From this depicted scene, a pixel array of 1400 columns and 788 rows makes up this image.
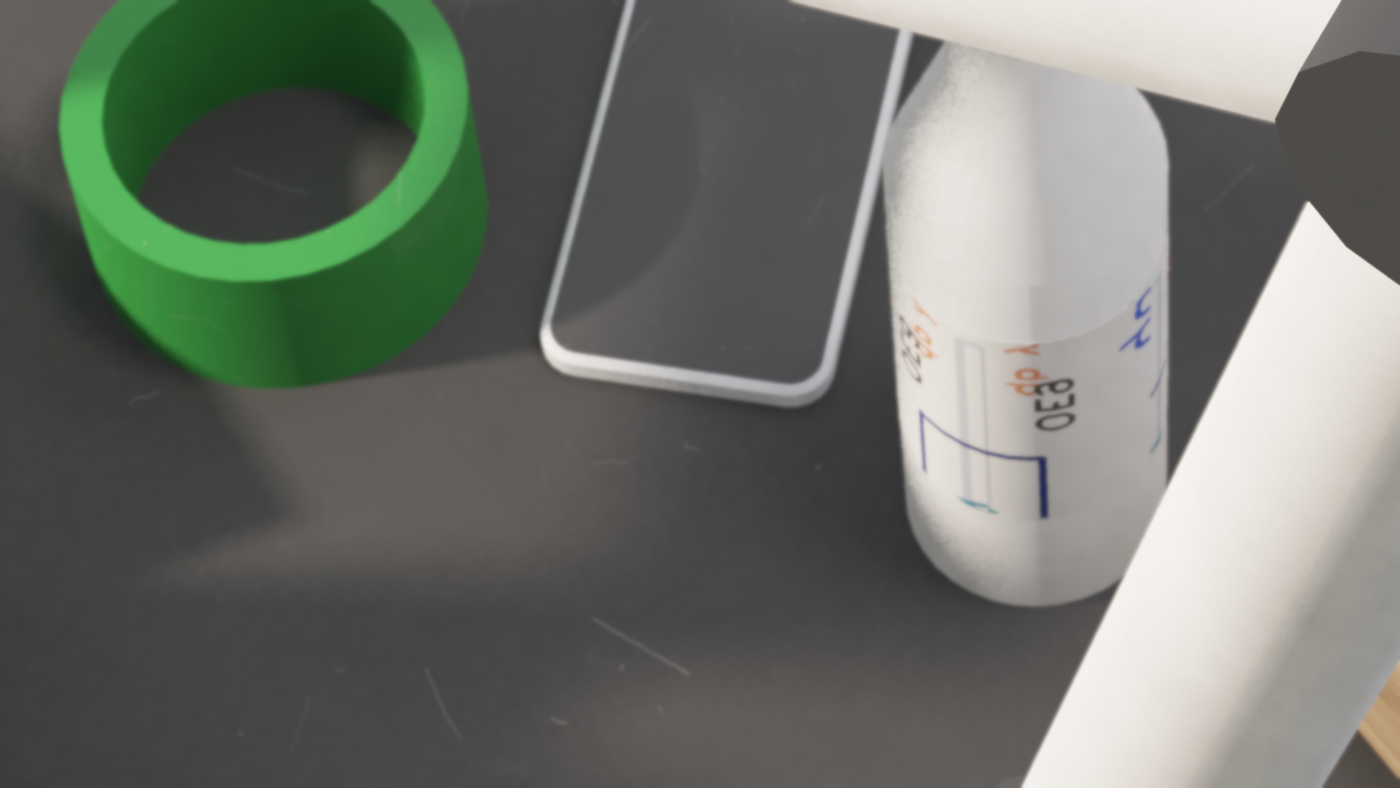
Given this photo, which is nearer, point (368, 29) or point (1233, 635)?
point (1233, 635)

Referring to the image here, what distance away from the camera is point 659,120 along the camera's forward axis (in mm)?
1394

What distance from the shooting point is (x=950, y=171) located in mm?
1200

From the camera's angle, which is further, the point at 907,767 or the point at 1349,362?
the point at 907,767

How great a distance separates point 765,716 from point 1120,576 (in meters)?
0.088

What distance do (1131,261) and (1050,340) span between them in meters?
0.025

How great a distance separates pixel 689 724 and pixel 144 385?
0.526 feet

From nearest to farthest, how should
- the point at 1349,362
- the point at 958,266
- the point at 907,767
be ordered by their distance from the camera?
the point at 1349,362 → the point at 958,266 → the point at 907,767

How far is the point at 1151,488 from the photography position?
131.3 centimetres

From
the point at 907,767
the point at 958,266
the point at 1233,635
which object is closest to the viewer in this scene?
the point at 1233,635

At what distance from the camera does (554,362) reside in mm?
1367

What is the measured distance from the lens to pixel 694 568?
1340 millimetres

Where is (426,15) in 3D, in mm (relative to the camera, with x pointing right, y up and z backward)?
(-64, 89, -1366)

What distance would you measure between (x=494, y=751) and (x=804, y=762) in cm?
7.0

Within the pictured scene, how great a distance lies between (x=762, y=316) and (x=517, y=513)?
0.074m

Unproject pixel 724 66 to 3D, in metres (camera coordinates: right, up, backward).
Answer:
(0.006, 0.079, -1.401)

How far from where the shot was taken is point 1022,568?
4.312ft

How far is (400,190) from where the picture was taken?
1.341 m

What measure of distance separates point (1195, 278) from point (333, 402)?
205mm

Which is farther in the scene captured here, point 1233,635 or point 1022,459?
point 1022,459

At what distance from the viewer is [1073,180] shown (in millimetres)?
1196

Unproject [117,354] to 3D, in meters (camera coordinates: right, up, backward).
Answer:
(-0.138, 0.009, -1.380)

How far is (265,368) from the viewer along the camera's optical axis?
1364 millimetres
